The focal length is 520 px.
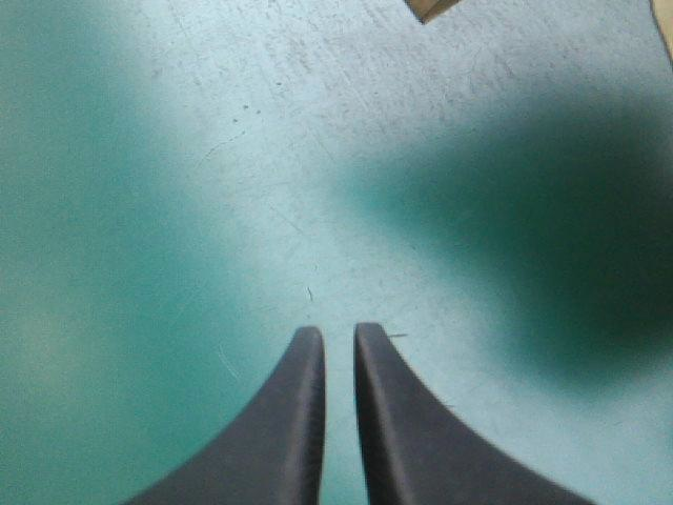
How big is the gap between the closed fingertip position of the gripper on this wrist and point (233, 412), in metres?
0.150

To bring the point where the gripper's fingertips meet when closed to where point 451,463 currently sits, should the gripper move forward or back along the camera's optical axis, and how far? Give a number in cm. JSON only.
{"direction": "back", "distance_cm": 5.4}

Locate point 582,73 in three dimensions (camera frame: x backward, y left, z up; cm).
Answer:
(-35.5, -16.9, 10.4)

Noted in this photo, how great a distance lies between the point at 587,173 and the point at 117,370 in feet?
0.933

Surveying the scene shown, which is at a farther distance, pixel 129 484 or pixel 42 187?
pixel 42 187

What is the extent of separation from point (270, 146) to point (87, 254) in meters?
0.127

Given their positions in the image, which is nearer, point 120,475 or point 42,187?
point 120,475

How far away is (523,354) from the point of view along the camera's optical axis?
0.257m

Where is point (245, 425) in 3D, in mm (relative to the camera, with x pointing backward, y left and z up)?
(-78, 13, -30)

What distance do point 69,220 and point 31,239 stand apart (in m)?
0.024

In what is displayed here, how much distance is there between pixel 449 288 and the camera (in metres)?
0.278

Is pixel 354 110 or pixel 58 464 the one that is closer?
pixel 58 464

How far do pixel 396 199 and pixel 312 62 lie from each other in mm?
136

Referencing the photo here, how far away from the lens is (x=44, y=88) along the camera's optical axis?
382mm

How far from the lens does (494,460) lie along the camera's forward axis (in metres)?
0.067

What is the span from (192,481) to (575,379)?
0.232 metres

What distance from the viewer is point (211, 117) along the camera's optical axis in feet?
1.171

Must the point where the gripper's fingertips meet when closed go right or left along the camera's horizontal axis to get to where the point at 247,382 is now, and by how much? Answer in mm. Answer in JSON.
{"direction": "left", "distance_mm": 43}

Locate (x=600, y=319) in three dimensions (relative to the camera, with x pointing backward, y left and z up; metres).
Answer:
(-0.264, -0.135, -0.047)

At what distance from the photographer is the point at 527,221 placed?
0.297 meters

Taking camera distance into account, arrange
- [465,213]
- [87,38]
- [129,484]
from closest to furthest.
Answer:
[129,484] < [465,213] < [87,38]

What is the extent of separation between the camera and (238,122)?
35.3 centimetres

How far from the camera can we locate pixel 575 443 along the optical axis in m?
0.235

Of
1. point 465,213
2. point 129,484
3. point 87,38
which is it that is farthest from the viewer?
point 87,38

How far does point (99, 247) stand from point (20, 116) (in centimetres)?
13.7

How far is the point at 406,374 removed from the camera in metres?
0.093

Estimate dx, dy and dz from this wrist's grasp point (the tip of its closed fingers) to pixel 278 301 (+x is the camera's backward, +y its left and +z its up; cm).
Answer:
(-16.0, 3.1, -0.9)
